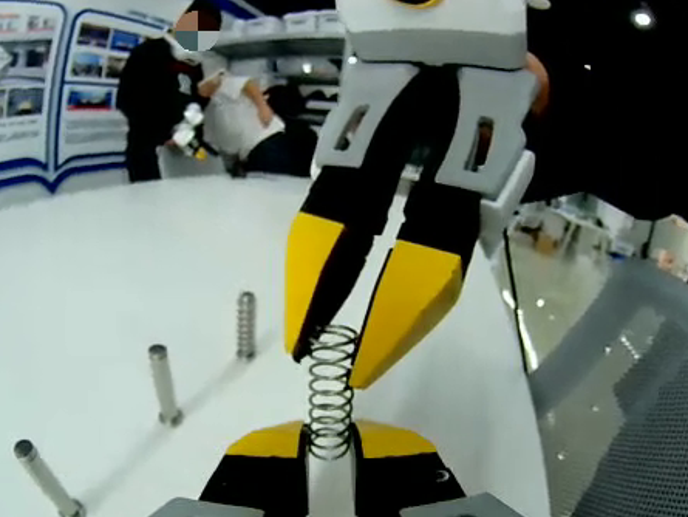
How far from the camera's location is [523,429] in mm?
211

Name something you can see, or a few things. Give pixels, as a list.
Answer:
- single spring [331, 387]

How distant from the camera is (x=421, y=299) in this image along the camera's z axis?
3.47 inches

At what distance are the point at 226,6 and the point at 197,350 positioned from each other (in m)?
3.383

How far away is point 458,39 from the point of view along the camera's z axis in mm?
97

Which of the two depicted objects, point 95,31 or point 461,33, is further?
point 95,31

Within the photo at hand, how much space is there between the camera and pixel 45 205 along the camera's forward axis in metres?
0.598

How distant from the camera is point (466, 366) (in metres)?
0.294

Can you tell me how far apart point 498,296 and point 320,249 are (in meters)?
0.466

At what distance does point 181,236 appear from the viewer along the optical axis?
52.7 centimetres

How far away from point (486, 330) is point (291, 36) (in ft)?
8.211

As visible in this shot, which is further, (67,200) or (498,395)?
(67,200)

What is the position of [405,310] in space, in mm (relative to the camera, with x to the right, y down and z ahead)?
(17, 14, 89)

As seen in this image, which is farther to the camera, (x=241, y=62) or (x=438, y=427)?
(x=241, y=62)

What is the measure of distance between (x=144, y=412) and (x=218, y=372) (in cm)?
7.0

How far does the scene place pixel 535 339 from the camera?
1.921 metres

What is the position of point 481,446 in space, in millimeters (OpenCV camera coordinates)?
(102, 134, 195)

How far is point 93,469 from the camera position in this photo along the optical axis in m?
0.117
